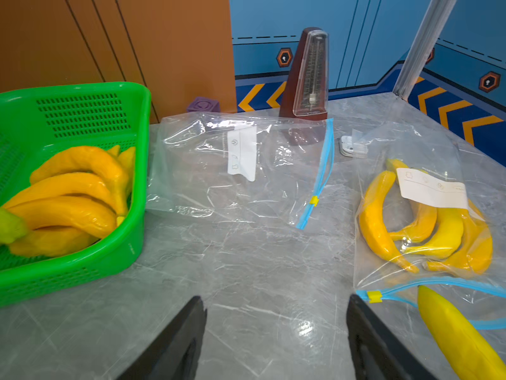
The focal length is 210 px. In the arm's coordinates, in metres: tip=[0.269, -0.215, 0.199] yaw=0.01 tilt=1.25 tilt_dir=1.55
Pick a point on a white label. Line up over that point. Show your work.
White label: pixel (421, 187)
Going straight down, the gripper lands at: (260, 368)
Gap right in the image ≈ 0.225 m
Gap up in the image ≈ 0.191 m
Image right, in the arm's axes = (cos(yaw), sin(yaw)) = (cos(0.01), sin(0.01)) = (1.000, 0.010)
Image up, in the arm's axes = (-sin(yaw), cos(yaw)) = (-0.010, 1.000)
Move = gap right * image right + gap up * image up = 0.225 * (1.000, 0.010) + 0.191 * (-0.010, 1.000) = (0.223, 0.193) m
Target = tip + move = (0.269, -0.215) + (0.223, 0.193) = (0.492, -0.022) m
Length of the move = sqrt(0.223^2 + 0.193^2) = 0.295 m
Lined up to begin with (within 0.02 m)? 0.295 >= 0.02, so no
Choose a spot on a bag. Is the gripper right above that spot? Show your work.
Bag: pixel (236, 168)
Going straight down, the gripper lands at: (260, 368)
Gap right in the image ≈ -0.058 m
Gap up in the image ≈ 0.253 m
Image right, in the arm's axes = (cos(yaw), sin(yaw)) = (cos(0.01), sin(0.01)) = (1.000, 0.010)
Image up, in the arm's axes = (-sin(yaw), cos(yaw)) = (-0.010, 1.000)
Move = gap right * image right + gap up * image up = -0.058 * (1.000, 0.010) + 0.253 * (-0.010, 1.000) = (-0.061, 0.252) m
Target = tip + move = (0.269, -0.215) + (-0.061, 0.252) = (0.208, 0.037) m
Length of the move = sqrt((-0.061)^2 + 0.252^2) = 0.259 m
Lined up (within 0.02 m)? 0.259 >= 0.02, so no
